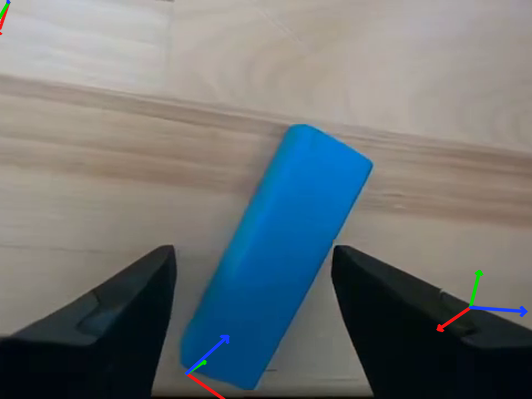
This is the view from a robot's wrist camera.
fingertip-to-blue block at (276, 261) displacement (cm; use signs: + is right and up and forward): [+0.3, +0.4, -0.6]
